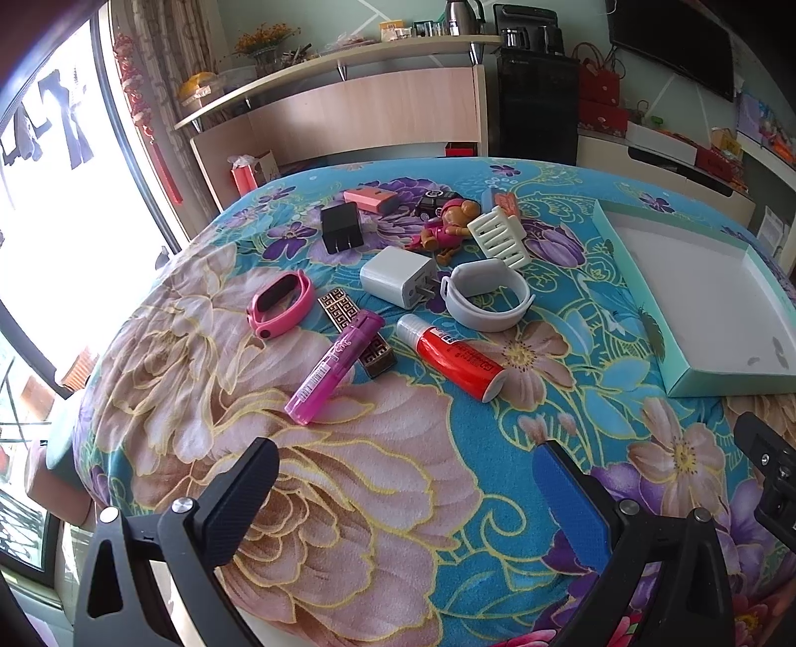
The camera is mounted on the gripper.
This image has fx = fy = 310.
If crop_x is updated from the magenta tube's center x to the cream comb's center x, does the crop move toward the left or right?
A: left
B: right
B: right
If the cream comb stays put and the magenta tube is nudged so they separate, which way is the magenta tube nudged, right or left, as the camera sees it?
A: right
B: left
B: left
